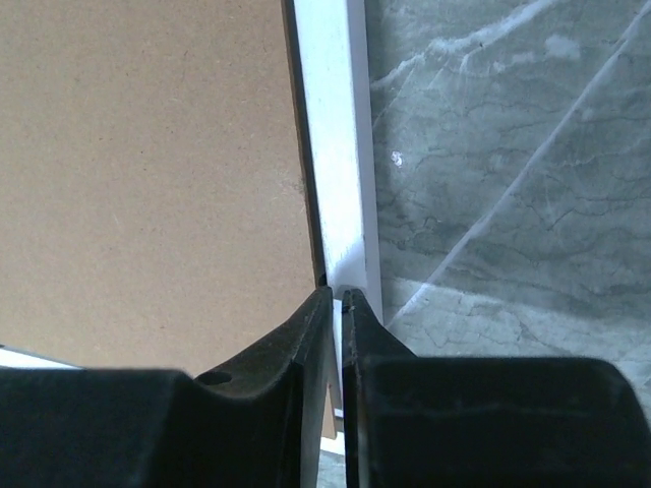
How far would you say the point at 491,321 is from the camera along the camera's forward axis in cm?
15.3

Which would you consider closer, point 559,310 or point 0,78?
point 559,310

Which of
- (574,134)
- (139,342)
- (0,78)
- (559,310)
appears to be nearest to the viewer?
(574,134)

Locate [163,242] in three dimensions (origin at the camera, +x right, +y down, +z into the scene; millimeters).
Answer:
(-65, -1, 182)

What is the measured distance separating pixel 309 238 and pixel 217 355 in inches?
3.24

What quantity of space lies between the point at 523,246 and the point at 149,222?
14.0 centimetres

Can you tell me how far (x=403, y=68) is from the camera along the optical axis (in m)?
0.127

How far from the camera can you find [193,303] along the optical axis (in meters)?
0.192

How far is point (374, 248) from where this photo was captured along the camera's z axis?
0.511 feet

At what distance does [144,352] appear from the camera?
0.221m

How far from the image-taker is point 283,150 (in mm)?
145

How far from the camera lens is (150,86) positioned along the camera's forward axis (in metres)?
0.151

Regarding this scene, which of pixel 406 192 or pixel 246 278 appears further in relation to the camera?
pixel 246 278

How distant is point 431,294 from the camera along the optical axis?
157 mm

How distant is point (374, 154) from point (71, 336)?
193 mm

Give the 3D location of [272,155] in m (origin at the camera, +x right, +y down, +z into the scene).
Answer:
(-0.017, -0.029, 0.147)

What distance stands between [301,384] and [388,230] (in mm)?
85

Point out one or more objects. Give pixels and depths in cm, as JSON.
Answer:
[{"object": "board", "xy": [109, 164], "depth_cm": 17.4}]
